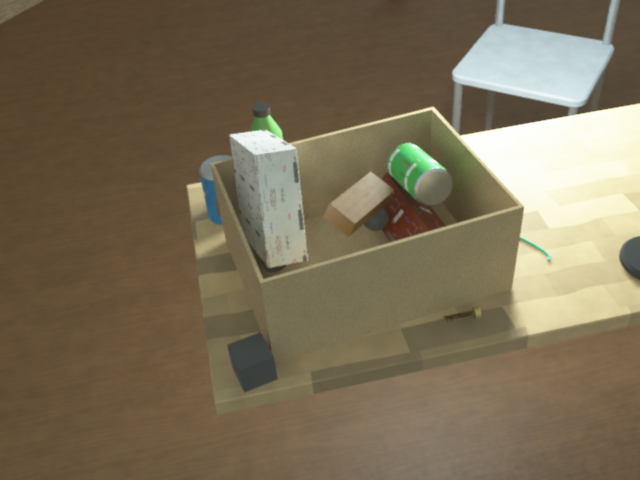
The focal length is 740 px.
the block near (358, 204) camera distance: 45.6 inches
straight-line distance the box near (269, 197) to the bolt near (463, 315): 13.8 inches
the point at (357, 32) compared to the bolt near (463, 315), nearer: The bolt near (463, 315)
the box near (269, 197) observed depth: 41.6 inches
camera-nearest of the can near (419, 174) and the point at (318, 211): The can near (419, 174)
